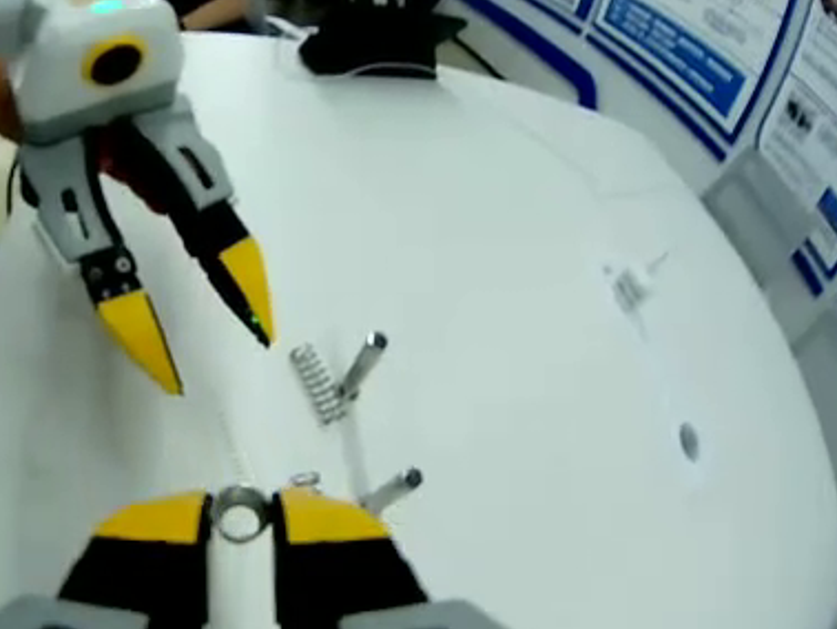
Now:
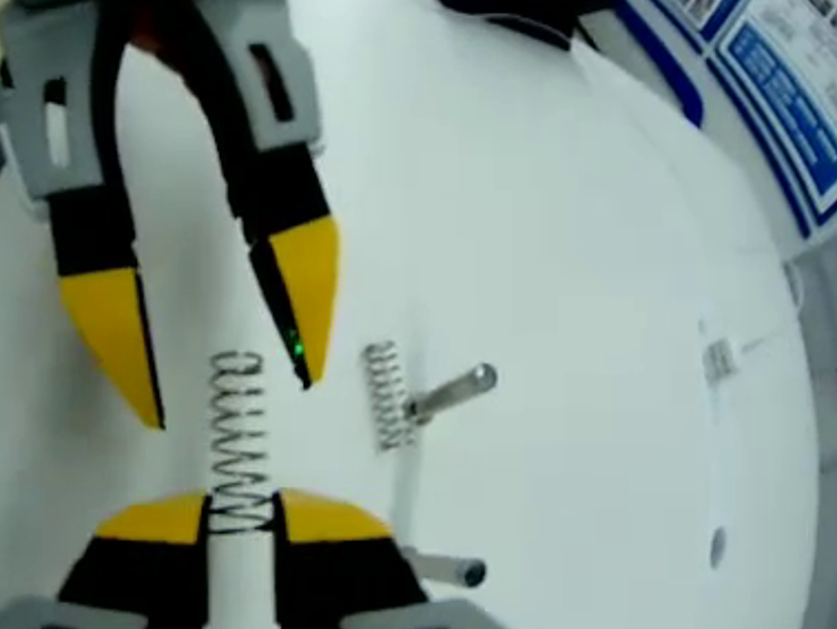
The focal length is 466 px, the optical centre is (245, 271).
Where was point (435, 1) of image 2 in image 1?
[307, 71]
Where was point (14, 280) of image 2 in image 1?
[15, 361]
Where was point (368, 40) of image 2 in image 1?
[253, 122]
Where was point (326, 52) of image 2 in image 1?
[225, 136]
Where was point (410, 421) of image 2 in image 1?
[341, 399]
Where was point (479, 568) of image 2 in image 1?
[415, 474]
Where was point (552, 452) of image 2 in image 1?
[477, 400]
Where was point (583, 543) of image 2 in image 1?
[535, 465]
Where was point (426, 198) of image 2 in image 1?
[320, 236]
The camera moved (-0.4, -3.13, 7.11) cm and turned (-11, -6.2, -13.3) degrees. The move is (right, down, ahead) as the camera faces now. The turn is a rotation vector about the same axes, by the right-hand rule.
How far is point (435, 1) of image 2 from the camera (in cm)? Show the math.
Same point in image 1: (307, 71)
Lens distortion: too large to triangulate
Depth by eye ≈ 44.7 cm
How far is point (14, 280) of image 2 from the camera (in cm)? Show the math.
Same point in image 1: (15, 361)
Lens distortion: too large to triangulate
Depth by eye ≈ 21.1 cm
